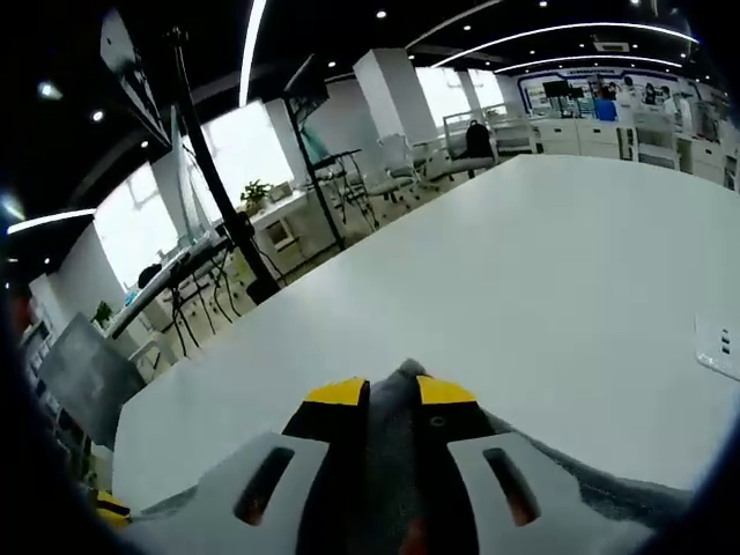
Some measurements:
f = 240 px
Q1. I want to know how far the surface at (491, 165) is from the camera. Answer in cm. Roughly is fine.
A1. 191

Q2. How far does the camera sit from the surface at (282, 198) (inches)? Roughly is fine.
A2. 98

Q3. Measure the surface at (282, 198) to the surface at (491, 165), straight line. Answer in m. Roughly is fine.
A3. 2.17

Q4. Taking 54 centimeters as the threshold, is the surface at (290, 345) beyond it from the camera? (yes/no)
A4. no

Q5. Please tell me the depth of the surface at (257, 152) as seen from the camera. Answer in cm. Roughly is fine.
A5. 356

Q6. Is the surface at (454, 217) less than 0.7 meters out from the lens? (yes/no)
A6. yes

